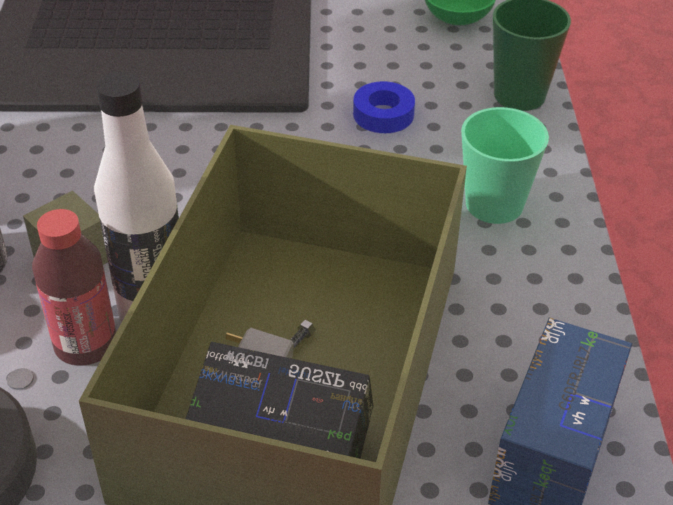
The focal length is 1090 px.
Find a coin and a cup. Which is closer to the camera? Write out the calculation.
Coin: pixel (19, 379), depth ≈ 86.1 cm
Cup: pixel (497, 177), depth ≈ 95.0 cm
Comparison: 86.1 < 95.0
Closer: coin
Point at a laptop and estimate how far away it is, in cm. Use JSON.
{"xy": [159, 51], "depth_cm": 117.2}
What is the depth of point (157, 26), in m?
1.21
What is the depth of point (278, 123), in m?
1.10
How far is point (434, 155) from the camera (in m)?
1.07
